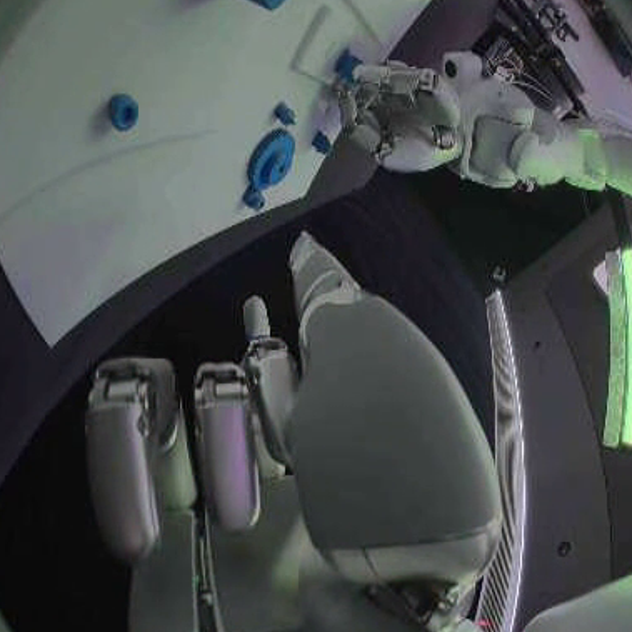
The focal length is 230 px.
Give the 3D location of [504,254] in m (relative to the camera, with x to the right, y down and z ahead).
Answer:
(2.046, -0.589, 1.913)

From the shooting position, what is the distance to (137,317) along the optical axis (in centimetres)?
21.5

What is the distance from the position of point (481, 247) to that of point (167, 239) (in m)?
2.707

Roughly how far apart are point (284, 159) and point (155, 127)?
14.8 cm

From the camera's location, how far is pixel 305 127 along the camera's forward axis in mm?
236

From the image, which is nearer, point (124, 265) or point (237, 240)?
point (124, 265)

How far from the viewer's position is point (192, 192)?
0.169 m

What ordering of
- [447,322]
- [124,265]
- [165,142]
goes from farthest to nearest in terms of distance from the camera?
[447,322], [124,265], [165,142]

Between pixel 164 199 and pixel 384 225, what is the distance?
4.961ft

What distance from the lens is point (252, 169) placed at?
0.691 feet

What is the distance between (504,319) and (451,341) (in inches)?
40.52

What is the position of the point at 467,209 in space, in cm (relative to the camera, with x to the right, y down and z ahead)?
(159.7, -94.3, 198.0)

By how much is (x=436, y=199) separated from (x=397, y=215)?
0.841 m

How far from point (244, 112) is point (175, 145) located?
0.204 feet

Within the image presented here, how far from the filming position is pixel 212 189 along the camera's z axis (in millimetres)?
190

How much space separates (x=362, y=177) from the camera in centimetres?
65.3

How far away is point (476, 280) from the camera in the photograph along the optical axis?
210.8 centimetres

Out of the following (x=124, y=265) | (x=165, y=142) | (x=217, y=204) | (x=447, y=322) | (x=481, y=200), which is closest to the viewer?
(x=165, y=142)

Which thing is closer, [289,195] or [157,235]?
[157,235]

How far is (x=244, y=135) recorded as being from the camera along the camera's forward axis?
173mm

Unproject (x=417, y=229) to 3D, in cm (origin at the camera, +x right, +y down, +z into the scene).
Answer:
(85.7, -60.3, 175.1)

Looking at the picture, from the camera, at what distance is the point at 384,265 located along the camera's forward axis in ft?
4.216

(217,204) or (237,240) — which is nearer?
(217,204)
